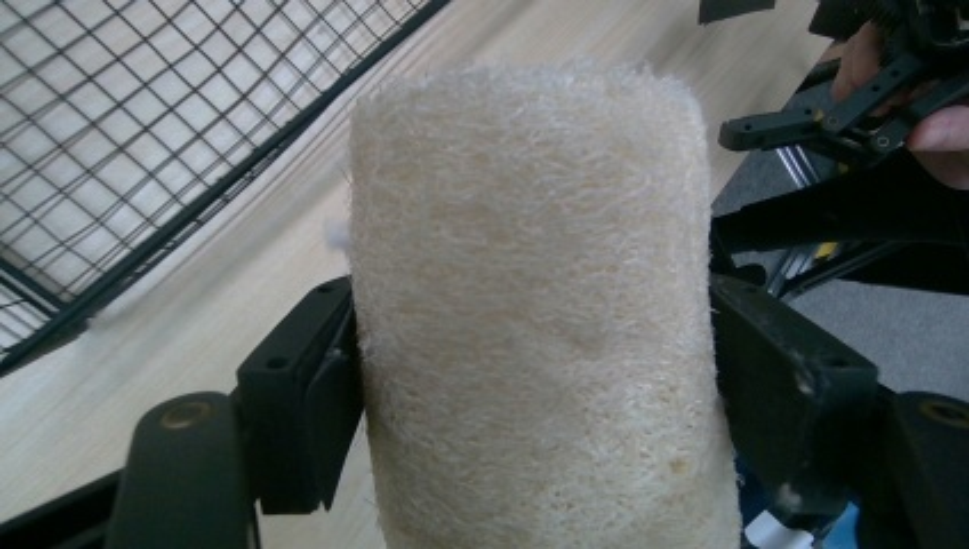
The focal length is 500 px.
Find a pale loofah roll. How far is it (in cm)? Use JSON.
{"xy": [529, 213], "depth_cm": 6.5}
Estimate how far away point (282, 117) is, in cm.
22.2
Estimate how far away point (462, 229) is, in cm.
6.7
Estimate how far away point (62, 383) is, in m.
0.193
